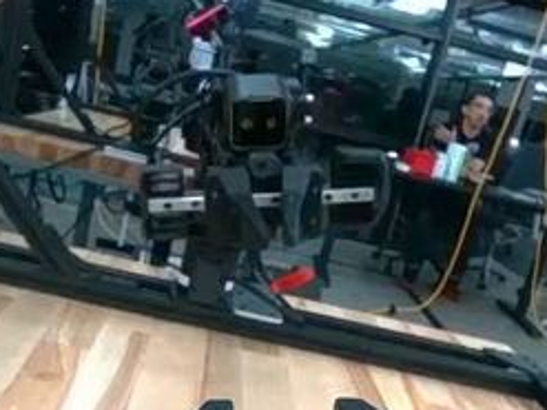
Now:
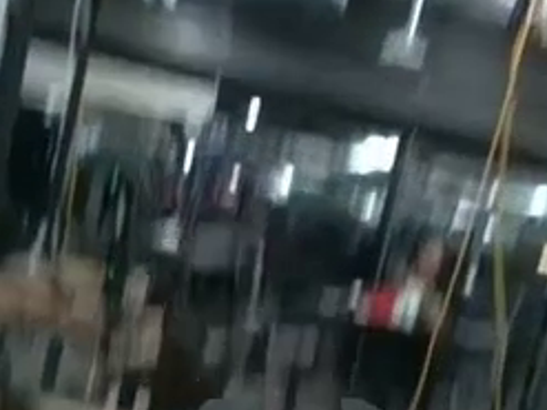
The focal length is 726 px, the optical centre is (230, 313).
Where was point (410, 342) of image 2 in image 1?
[449, 204]
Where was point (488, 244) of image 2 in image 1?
[537, 102]
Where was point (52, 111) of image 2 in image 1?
out of view
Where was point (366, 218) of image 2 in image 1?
[410, 72]
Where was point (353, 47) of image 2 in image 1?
out of view
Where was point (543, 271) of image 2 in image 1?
out of view
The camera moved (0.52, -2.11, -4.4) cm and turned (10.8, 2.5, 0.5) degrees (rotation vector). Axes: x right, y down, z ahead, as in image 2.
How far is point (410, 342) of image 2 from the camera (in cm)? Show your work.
In image 1: (449, 204)
Lens distortion: small
Corrected for the turn = (449, 204) rotated by (-10.8, -2.5, -0.5) degrees = (412, 340)
Disparity in x = 412 - 410 = 2 px, too small to triangulate
Depth ≈ 404.3 cm
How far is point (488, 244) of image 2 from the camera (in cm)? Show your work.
In image 1: (537, 102)
Lens distortion: small
Corrected for the turn = (537, 102) rotated by (-10.8, -2.5, -0.5) degrees = (489, 244)
Disparity in x = 489 - 488 = 1 px, too small to triangulate
Depth ≈ 400.7 cm
